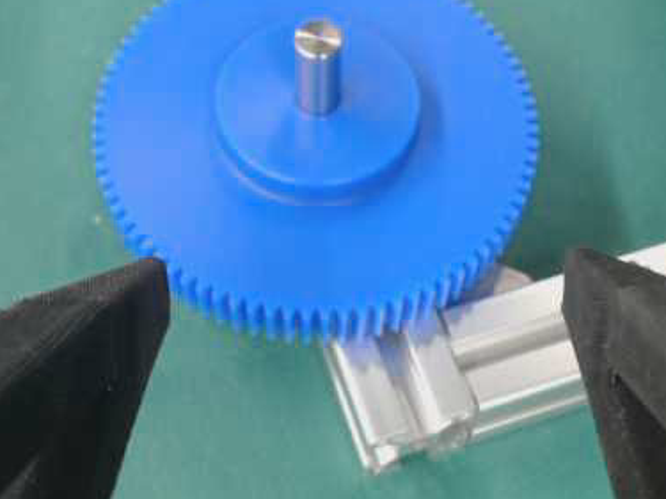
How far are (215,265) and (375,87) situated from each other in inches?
2.48

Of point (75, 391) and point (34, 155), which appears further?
point (34, 155)

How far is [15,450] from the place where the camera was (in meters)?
0.108

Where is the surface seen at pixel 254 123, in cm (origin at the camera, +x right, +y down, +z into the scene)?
(-2.0, -3.2, 29.2)

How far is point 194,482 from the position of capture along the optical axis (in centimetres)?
30.1

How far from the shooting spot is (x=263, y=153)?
0.944ft

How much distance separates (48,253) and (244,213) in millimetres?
73

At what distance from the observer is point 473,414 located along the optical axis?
0.284 meters

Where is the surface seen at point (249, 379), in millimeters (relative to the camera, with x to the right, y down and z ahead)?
(-23, 35, 315)

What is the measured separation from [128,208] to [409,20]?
3.78 inches

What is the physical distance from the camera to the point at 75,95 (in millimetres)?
358

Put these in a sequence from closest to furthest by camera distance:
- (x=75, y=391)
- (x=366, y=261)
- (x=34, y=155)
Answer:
(x=75, y=391) → (x=366, y=261) → (x=34, y=155)

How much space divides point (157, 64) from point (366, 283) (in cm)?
8.5

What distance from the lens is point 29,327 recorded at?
12.1cm

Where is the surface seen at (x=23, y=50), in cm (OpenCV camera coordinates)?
(-9.7, -6.2, 36.5)

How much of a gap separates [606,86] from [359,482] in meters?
0.151

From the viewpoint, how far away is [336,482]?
302 millimetres

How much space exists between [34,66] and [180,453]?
0.444ft

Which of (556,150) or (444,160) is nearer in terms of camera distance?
(444,160)

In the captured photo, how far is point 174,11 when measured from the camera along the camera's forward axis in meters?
0.322

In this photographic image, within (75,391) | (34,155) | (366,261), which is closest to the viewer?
(75,391)

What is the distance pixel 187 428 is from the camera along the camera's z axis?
30.8 cm
